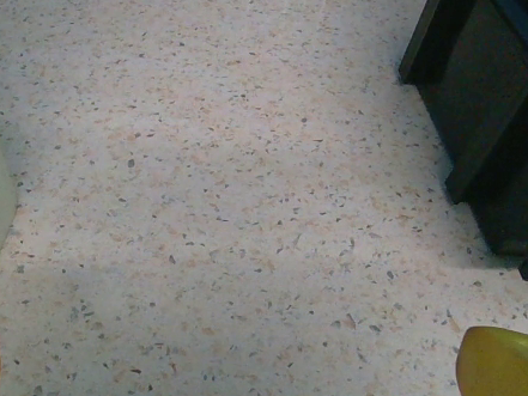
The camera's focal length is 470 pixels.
Advance the TCP 20 cm along its approach direction: would it remain short of the black bin at (x=502, y=59)? Answer: nope
Does the black bin at (x=502, y=59) appear on the left or right relative to the tool tip? Answer: right
My camera shows the black bin at (x=502, y=59); should I move up or down in this frame to point straight at it? Answer: up
